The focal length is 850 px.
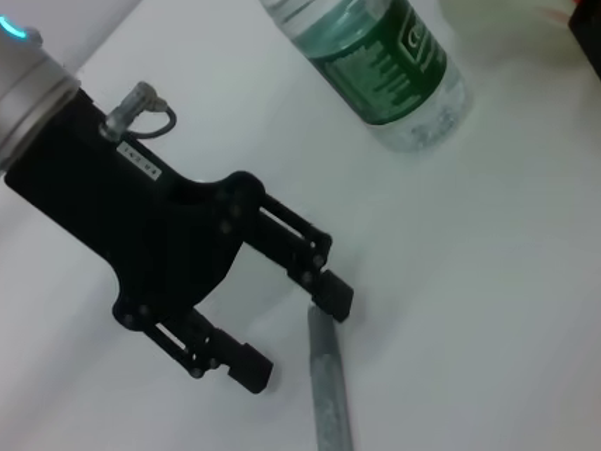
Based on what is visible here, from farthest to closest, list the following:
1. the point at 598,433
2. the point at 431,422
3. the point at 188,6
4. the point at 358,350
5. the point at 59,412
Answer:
the point at 188,6, the point at 59,412, the point at 358,350, the point at 431,422, the point at 598,433

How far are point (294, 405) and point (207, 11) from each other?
0.461m

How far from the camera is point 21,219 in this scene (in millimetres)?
741

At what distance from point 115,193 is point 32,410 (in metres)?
0.244

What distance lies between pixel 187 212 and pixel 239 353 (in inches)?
3.25

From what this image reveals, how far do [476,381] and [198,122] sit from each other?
36.4 cm

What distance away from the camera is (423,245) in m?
0.418

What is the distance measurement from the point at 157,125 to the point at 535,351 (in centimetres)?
42.5

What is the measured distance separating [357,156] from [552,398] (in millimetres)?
213

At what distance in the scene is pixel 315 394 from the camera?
1.296 feet

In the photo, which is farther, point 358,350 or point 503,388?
point 358,350

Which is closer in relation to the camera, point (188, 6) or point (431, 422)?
point (431, 422)

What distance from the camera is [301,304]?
450 mm

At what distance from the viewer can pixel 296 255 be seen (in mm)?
396

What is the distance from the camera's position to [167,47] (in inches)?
30.57

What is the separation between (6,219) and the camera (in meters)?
0.762

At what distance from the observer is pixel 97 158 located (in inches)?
14.20

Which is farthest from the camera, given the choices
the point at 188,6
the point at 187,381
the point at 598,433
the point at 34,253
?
the point at 188,6

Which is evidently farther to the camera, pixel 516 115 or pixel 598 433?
pixel 516 115

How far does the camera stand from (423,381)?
0.368 metres

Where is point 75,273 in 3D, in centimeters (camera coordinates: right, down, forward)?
(-16.0, 3.4, 62.6)

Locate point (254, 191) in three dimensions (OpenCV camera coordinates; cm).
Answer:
(-2.0, -1.5, 37.9)

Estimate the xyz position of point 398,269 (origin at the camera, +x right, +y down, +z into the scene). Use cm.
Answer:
(4.8, 2.2, 41.9)
